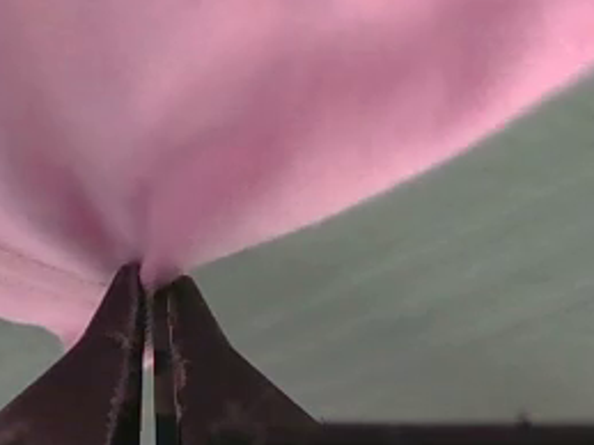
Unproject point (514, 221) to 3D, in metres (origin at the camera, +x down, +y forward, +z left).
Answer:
(0.000, 0.147, -0.034)

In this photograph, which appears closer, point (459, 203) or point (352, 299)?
point (459, 203)

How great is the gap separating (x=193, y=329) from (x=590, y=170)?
6.3 centimetres

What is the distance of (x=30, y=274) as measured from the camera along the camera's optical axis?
0.157 m

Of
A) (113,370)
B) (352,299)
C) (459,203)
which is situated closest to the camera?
(113,370)

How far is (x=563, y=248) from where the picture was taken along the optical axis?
0.504 ft

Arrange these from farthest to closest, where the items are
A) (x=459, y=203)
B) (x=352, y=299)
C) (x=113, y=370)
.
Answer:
(x=352, y=299) > (x=459, y=203) > (x=113, y=370)

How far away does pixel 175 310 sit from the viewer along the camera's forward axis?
12.1 cm

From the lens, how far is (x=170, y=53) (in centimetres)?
11.5

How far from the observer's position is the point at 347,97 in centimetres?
12.1

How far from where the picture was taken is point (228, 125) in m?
0.125

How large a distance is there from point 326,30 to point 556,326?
89 millimetres

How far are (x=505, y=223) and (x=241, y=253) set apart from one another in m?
0.043

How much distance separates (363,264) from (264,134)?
4.0 centimetres

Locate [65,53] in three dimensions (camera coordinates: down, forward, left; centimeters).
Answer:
(-2.2, 11.4, 3.0)

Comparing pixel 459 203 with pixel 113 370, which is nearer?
pixel 113 370

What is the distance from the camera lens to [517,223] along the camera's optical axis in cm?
14.8

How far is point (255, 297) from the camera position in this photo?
0.167 meters

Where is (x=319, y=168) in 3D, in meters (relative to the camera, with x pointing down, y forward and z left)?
(-0.008, 0.131, -0.003)

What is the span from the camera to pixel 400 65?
0.117 metres

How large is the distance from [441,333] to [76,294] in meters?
0.070
